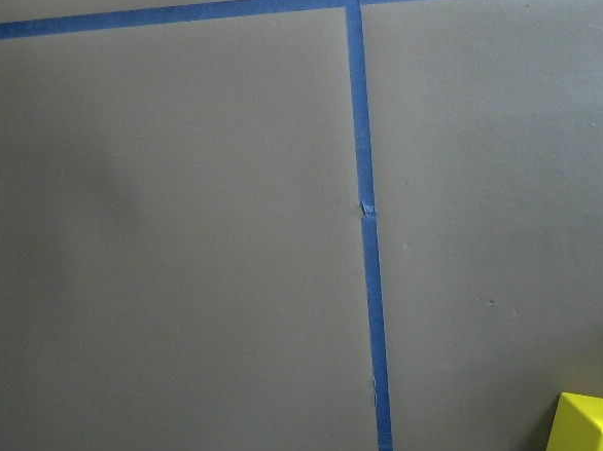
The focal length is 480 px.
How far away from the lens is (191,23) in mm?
306

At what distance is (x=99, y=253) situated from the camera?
1.069 feet

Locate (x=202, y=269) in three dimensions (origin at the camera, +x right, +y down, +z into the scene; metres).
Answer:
(-0.067, 0.030, 0.325)

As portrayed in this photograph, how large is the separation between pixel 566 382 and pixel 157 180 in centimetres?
31.0

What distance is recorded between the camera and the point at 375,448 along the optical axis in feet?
1.104

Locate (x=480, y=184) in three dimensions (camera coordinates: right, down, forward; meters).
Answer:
(0.117, -0.027, 0.313)

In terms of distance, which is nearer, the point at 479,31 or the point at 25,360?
the point at 479,31

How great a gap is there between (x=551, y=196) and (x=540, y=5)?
122 millimetres

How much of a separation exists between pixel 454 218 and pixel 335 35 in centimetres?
14.2

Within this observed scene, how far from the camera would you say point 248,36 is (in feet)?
1.005

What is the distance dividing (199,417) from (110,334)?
8.4 centimetres

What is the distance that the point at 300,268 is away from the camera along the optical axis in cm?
32.3

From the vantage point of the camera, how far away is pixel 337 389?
332mm

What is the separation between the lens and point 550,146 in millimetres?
309

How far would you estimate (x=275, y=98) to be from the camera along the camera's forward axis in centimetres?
31.0

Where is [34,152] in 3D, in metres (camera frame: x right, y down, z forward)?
(-0.177, -0.048, 0.319)

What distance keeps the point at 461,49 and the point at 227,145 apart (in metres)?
0.162

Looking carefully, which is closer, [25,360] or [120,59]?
[120,59]

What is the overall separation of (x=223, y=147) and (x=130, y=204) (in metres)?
0.074

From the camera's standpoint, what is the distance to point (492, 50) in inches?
11.91
